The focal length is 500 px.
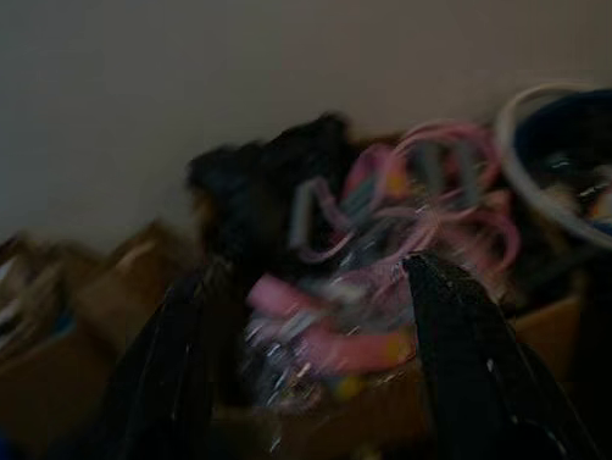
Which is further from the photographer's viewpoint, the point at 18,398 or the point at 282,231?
the point at 18,398

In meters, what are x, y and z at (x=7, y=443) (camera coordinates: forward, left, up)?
(1.107, 0.667, -0.478)

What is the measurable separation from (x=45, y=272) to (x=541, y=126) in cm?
92.2

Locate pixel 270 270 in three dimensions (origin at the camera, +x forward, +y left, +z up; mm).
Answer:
(779, 56, -62)

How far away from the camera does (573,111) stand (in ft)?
2.61

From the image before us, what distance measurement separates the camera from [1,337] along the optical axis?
872 mm

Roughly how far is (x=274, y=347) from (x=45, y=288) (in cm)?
53.9

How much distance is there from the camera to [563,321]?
0.62m

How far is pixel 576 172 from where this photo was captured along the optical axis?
78.1 cm

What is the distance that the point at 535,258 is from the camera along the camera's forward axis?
65.7 cm

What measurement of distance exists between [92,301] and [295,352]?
47.4cm

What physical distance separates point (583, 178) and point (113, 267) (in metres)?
0.80

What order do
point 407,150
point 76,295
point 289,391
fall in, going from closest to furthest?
point 289,391, point 407,150, point 76,295

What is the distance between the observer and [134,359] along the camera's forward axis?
7.6 cm

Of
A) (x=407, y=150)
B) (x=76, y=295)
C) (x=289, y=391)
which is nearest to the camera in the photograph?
(x=289, y=391)

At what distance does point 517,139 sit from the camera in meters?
0.79

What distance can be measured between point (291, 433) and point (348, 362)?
112 millimetres

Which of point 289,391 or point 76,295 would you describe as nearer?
point 289,391

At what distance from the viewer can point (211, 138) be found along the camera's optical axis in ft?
2.86

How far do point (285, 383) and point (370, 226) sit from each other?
241mm

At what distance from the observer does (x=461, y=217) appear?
67.2cm

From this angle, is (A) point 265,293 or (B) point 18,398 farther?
(B) point 18,398

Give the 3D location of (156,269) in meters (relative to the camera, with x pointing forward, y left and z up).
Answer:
(0.936, 0.282, -0.073)
